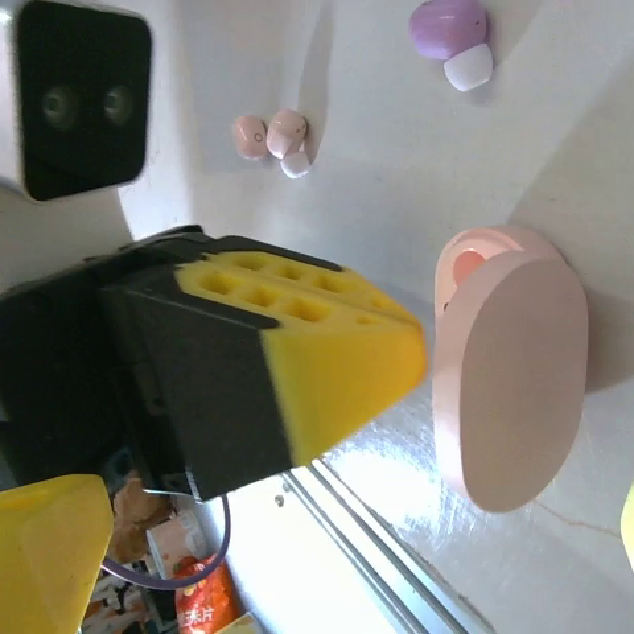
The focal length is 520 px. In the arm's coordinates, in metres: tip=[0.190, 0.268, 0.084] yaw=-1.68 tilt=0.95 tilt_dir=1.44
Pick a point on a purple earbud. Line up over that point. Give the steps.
Purple earbud: pixel (448, 29)
Going straight down, the gripper lands at: (481, 441)
Offset right in the image ≈ -0.050 m
Offset up in the image ≈ 0.079 m
Image right, in the arm's axes = (cos(yaw), sin(yaw)) = (cos(-1.68), sin(-1.68)) = (-0.109, -0.994)
Image up, in the arm's axes = (-sin(yaw), cos(yaw)) = (0.994, -0.109)
Move = offset right * image right + offset up * image up = -0.050 * (-0.109, -0.994) + 0.079 * (0.994, -0.109) = (0.084, 0.041) m
Target = tip + move = (0.190, 0.268) + (0.084, 0.041) = (0.274, 0.309) m
Distance to move = sqrt(0.084^2 + 0.041^2) = 0.093 m
Lined up already (within 0.02 m)? 0.093 >= 0.02, so no
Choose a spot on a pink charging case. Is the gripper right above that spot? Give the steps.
Pink charging case: pixel (510, 362)
Going straight down, the gripper lands at: (481, 441)
Offset right in the image ≈ -0.003 m
Offset up in the image ≈ 0.014 m
Image right, in the arm's axes = (cos(yaw), sin(yaw)) = (cos(-1.68), sin(-1.68)) = (-0.109, -0.994)
Image up, in the arm's axes = (-sin(yaw), cos(yaw)) = (0.994, -0.109)
Move = offset right * image right + offset up * image up = -0.003 * (-0.109, -0.994) + 0.014 * (0.994, -0.109) = (0.014, 0.001) m
Target = tip + move = (0.190, 0.268) + (0.014, 0.001) = (0.204, 0.269) m
Distance to move = sqrt(0.014^2 + 0.001^2) = 0.014 m
Lined up (within 0.02 m)? 0.014 < 0.02, so yes
